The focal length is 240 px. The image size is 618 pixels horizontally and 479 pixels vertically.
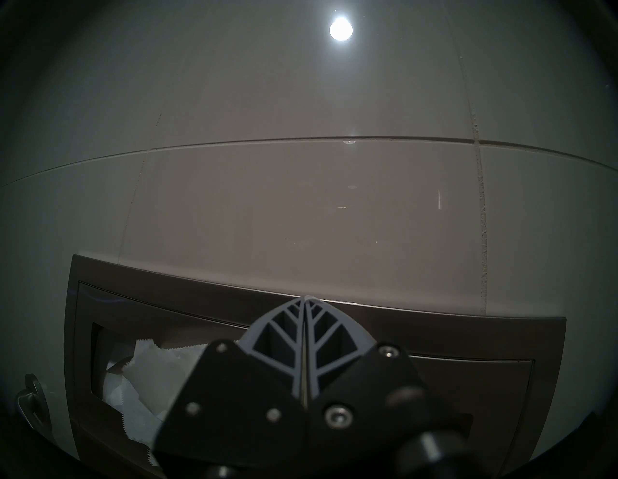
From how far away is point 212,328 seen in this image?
0.536ft

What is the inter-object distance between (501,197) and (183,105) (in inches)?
11.65

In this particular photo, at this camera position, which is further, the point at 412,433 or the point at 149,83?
the point at 149,83

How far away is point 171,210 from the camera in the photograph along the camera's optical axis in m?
0.200

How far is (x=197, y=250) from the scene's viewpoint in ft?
0.610

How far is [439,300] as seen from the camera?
13.9 cm

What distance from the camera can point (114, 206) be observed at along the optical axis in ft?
0.726

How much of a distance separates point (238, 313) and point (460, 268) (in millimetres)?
151

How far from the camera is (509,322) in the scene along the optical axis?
0.393ft

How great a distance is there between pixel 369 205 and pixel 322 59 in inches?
5.88

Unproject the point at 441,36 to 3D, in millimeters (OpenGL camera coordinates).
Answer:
(127, 187, -176)

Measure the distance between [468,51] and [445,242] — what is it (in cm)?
17.9

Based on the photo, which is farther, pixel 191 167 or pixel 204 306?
pixel 191 167

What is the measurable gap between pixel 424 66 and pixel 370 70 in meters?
0.046

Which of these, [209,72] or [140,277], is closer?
[140,277]

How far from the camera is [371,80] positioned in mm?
182

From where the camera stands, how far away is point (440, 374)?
12.4 cm

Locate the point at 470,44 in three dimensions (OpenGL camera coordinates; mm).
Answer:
(153, 178, -168)

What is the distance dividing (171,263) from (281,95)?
17.4 cm

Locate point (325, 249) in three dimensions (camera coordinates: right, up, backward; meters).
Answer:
(0.014, -0.008, -0.162)

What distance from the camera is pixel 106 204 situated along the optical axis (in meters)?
0.225

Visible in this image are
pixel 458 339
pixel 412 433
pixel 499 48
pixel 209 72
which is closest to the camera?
pixel 412 433

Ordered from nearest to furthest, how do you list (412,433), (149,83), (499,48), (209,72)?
(412,433) → (499,48) → (209,72) → (149,83)
